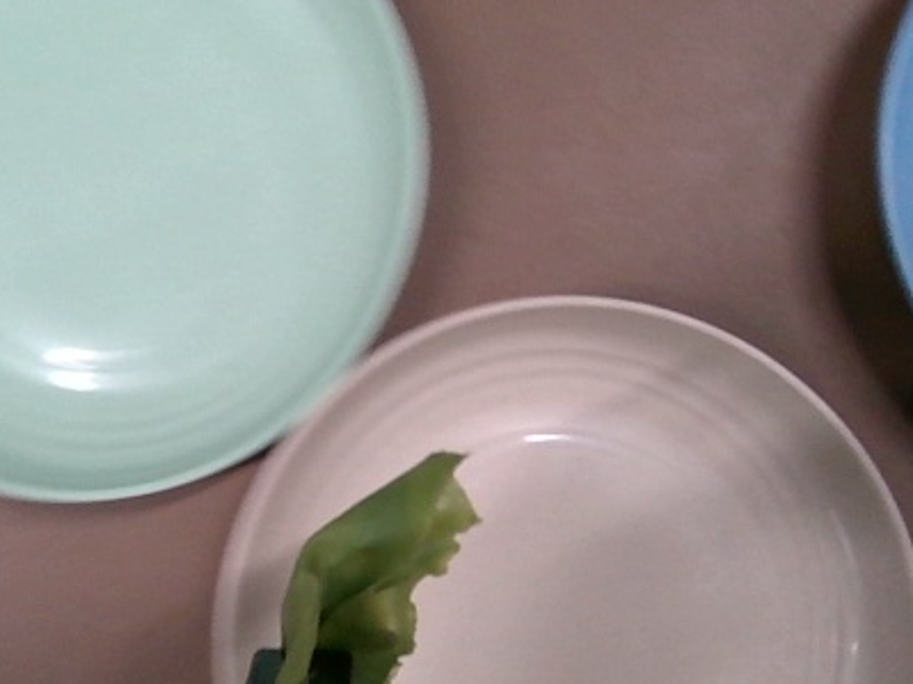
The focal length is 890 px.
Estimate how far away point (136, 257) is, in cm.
27.6
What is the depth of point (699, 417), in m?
0.263
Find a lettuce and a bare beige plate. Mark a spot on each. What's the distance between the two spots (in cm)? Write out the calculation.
Lettuce: at (371, 579), depth ≈ 14.9 cm
Bare beige plate: at (694, 589), depth ≈ 26.4 cm
Gap across the image ≈ 10.2 cm
Depth gap = 26.4 - 14.9 = 11.5 cm
Distance = √(gap across the image² + depth gap²) = √(10.2² + 11.5²) = 15.4 cm
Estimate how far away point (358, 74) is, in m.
0.271
